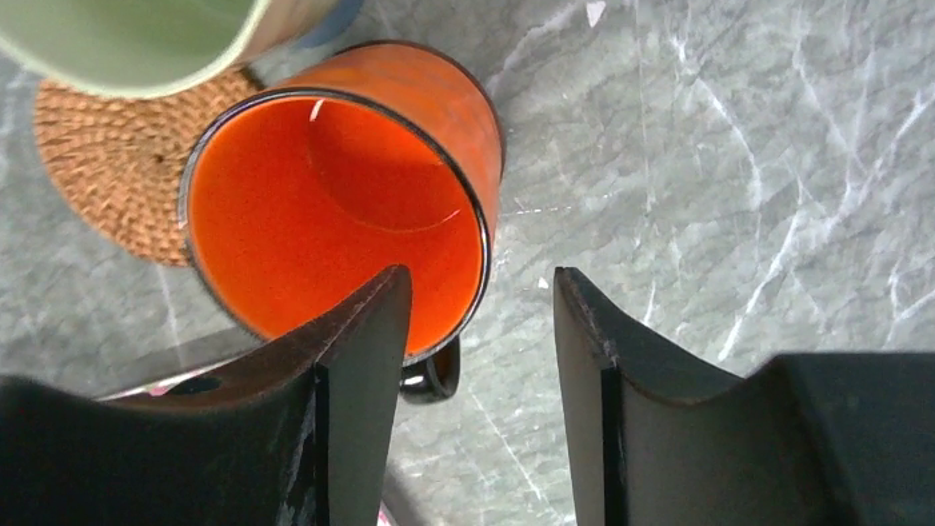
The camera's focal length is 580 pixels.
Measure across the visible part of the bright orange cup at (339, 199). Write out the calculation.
True size ≈ 8.3 cm
Edge pixels: (190, 154), (492, 246)
Size in pixels = √((492 - 190)² + (246 - 154)²) = 316 px
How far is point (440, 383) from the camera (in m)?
0.20
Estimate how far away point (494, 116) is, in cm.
23.6
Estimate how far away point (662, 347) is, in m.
0.09
